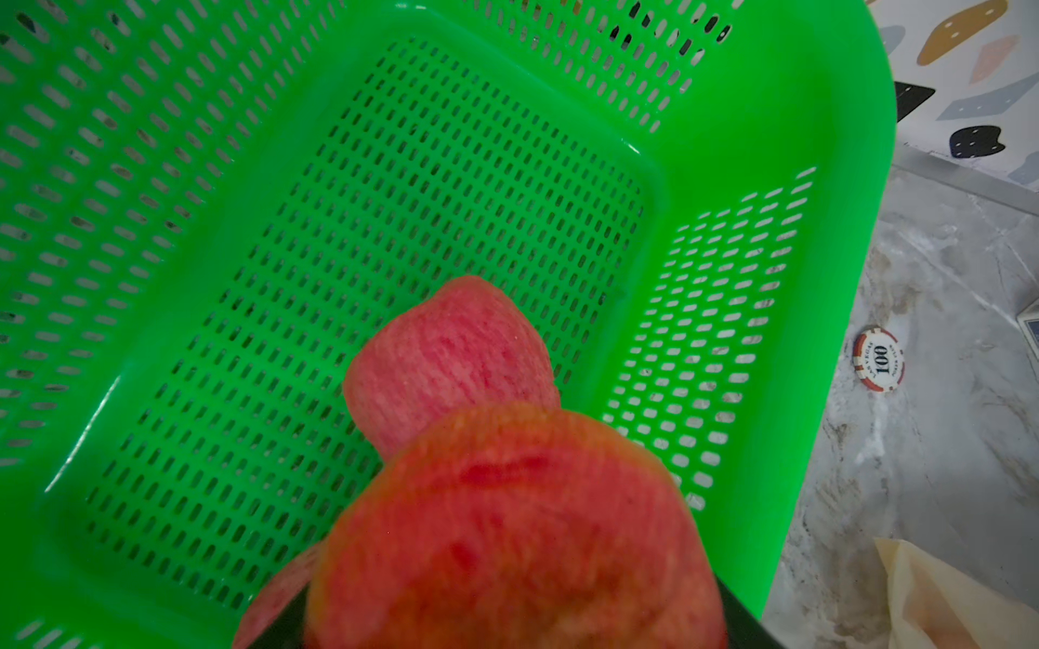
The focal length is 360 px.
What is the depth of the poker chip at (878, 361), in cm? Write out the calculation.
Real span ~ 4.2 cm
Edges: (878, 326), (878, 392)
Apparent span = 392 - 326 = 66 px
Distance = focal length * real span / apparent span = 360 * 4.2 / 66 = 22.9 cm
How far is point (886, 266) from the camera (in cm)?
26.1
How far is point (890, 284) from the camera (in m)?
0.260
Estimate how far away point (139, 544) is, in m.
0.152
